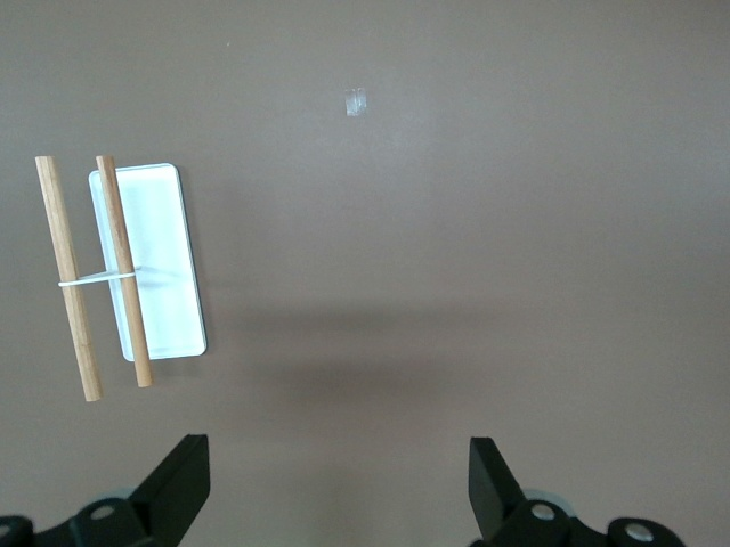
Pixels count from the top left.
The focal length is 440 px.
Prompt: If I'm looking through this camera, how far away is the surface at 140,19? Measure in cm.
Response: 50.8 centimetres

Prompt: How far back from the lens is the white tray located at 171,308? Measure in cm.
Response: 55.8 centimetres

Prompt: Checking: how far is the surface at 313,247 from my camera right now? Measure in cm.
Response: 55.0 centimetres

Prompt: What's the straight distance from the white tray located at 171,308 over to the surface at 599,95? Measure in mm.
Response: 584 millimetres

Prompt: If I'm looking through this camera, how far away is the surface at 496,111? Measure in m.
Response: 0.524 metres

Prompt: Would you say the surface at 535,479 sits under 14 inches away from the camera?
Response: no

